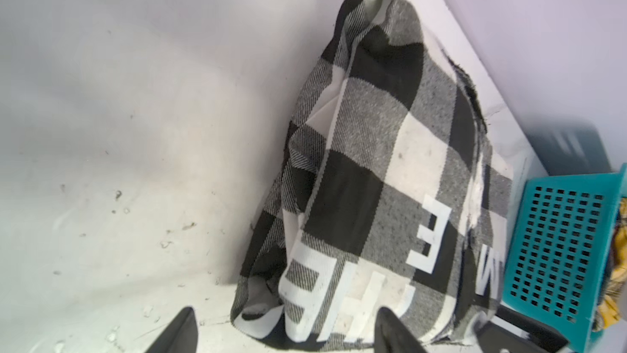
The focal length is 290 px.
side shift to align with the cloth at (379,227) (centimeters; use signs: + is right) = +4.4
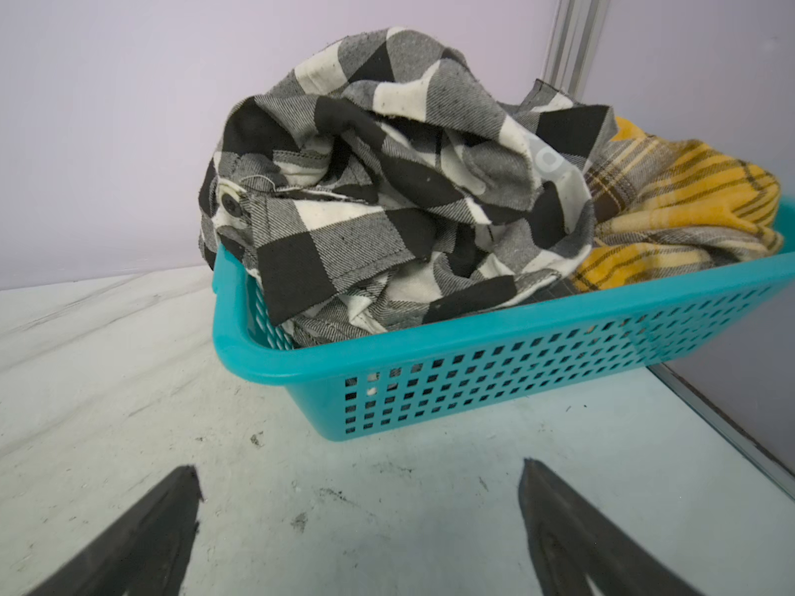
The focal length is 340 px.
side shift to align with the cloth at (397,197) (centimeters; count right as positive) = +2.4
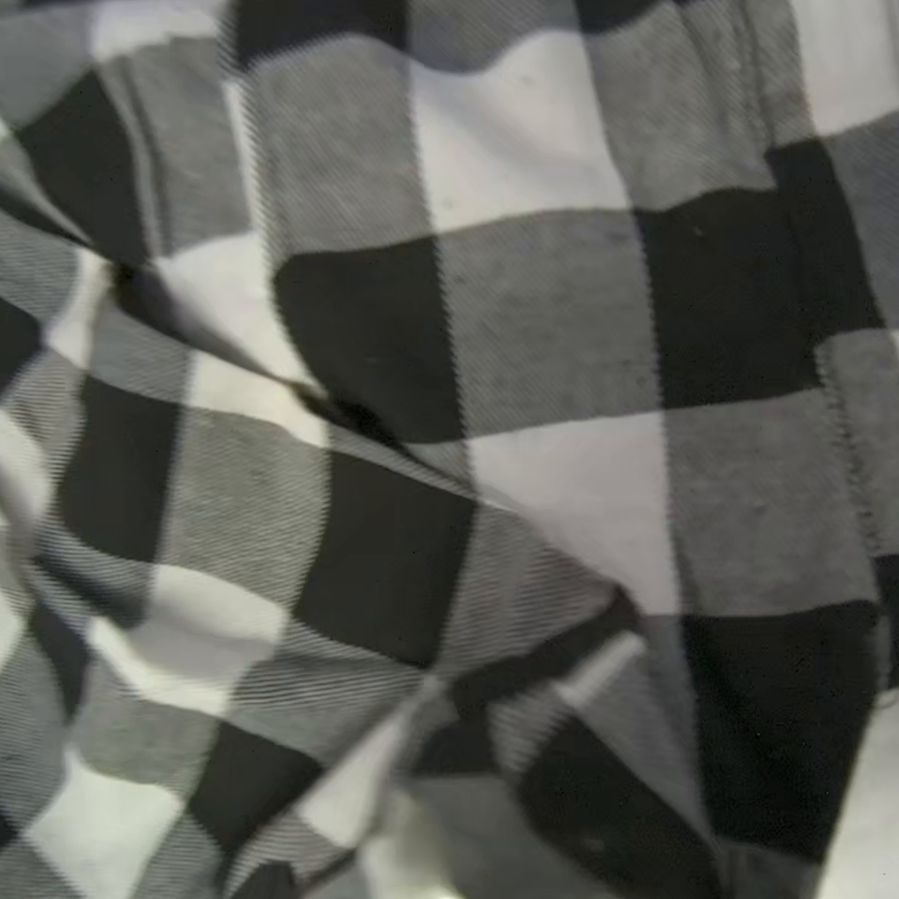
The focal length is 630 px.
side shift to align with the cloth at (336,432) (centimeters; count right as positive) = -3.6
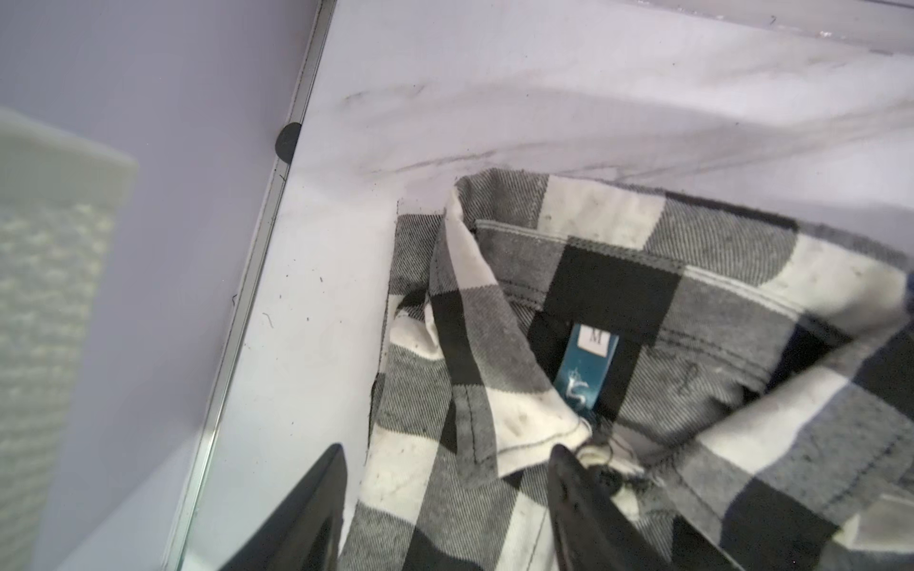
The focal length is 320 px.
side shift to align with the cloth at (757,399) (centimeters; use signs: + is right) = +10.3
